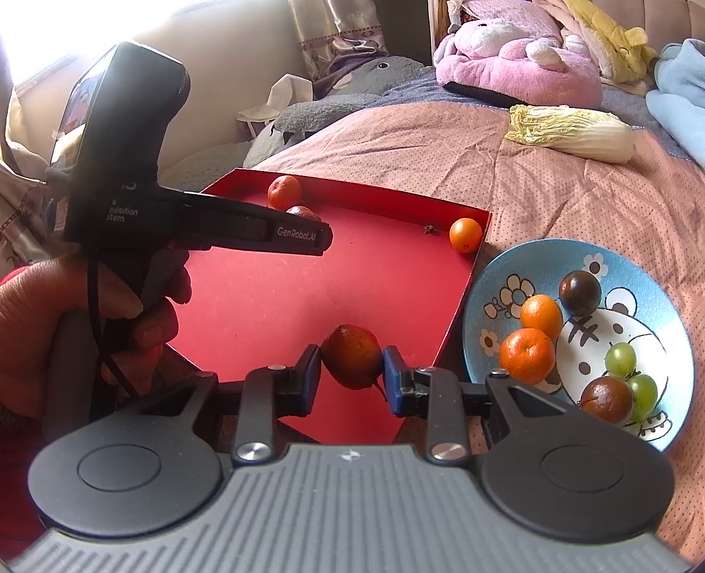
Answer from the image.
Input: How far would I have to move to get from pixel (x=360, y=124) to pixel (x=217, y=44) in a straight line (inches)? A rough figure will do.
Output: 42
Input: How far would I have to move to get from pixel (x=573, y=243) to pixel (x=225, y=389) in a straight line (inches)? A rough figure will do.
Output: 11
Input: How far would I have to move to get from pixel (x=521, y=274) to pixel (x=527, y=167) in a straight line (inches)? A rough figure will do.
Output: 8
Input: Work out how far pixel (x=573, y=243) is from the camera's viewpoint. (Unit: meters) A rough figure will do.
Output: 0.24
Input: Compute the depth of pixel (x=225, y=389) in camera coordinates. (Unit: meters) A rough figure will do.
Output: 0.09
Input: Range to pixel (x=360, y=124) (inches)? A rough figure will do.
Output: 20
